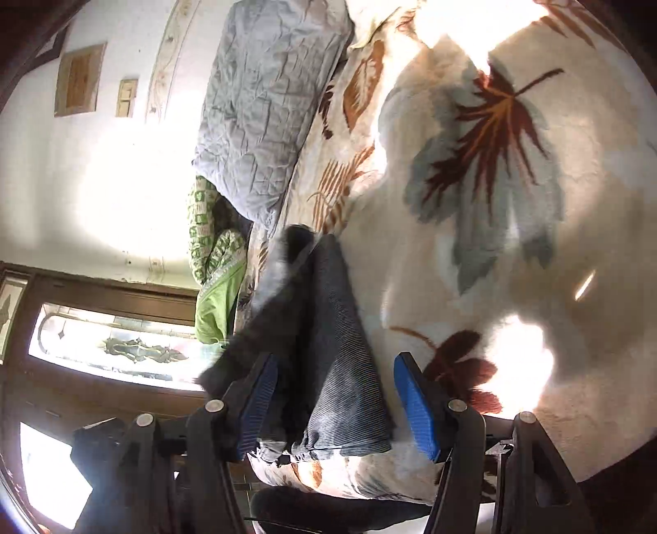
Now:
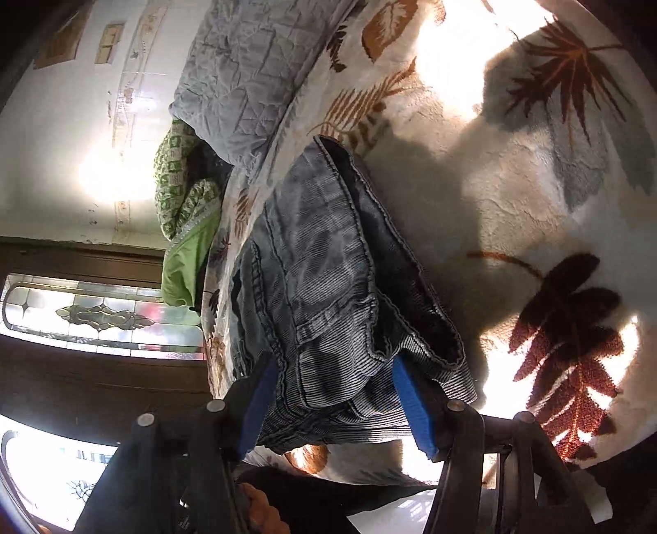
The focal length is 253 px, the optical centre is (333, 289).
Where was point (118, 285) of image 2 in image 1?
[153, 321]
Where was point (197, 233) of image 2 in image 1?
[225, 280]
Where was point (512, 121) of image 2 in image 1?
[426, 212]
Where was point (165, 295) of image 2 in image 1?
[199, 334]
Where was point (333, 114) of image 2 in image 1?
[324, 184]
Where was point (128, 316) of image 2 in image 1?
[163, 351]
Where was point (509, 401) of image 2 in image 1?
hidden
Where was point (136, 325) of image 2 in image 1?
[171, 359]
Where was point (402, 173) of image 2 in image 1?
[359, 256]
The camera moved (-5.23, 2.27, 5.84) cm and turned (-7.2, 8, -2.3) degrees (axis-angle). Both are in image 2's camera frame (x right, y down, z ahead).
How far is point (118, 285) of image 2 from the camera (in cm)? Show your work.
Same point in image 1: (153, 321)
Lens distortion: too large to triangulate
Depth ≈ 92.4 cm
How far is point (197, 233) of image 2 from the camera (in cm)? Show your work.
Same point in image 1: (225, 280)
Lens distortion: too large to triangulate
Depth ≈ 62.8 cm
